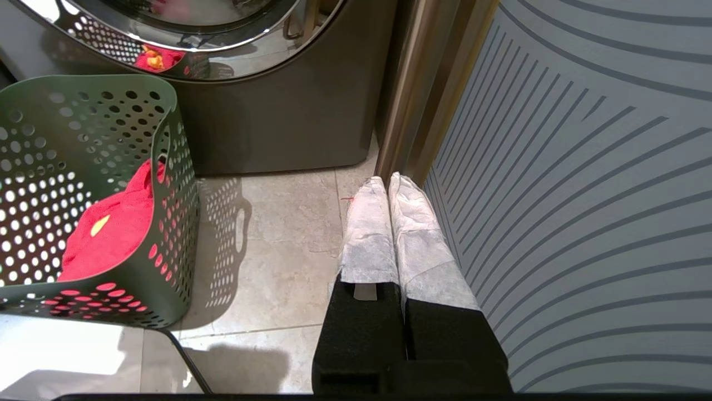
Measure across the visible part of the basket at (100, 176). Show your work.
True span ≈ 40.6 cm
Opposite edges: (100, 75), (100, 321)
Span in the image = 321 - 75 = 246 px
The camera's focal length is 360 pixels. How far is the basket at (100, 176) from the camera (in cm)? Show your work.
Depth = focal length * true span / span in the image = 360 * 40.6 / 246 = 59.4 cm
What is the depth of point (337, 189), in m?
0.91
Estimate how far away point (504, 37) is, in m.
0.26
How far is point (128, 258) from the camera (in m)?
0.45
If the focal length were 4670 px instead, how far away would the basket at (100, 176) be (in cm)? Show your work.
Depth = focal length * true span / span in the image = 4670 * 40.6 / 246 = 770.7 cm
